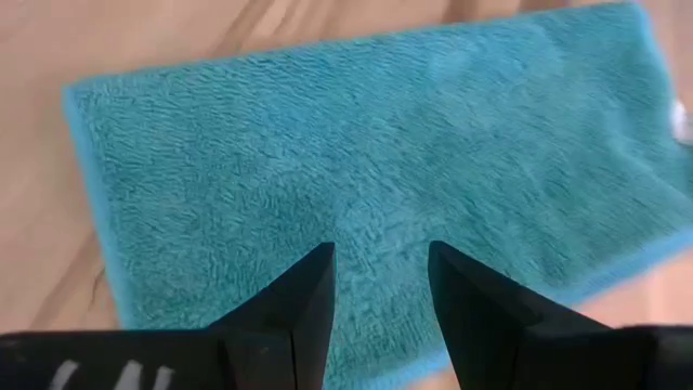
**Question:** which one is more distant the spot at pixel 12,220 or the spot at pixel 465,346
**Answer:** spot at pixel 12,220

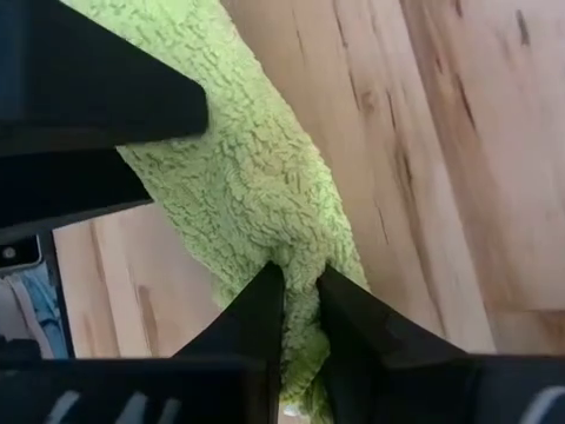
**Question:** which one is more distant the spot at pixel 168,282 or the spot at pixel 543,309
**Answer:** spot at pixel 168,282

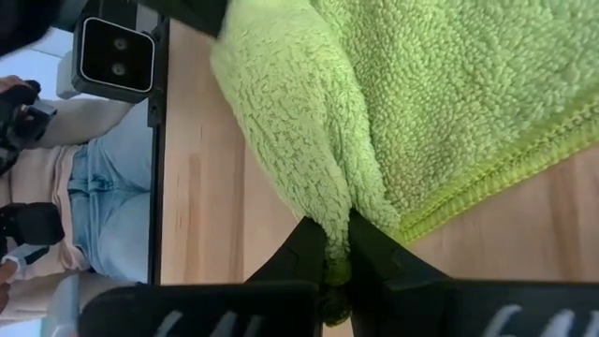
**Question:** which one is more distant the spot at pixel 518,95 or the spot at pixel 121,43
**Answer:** spot at pixel 121,43

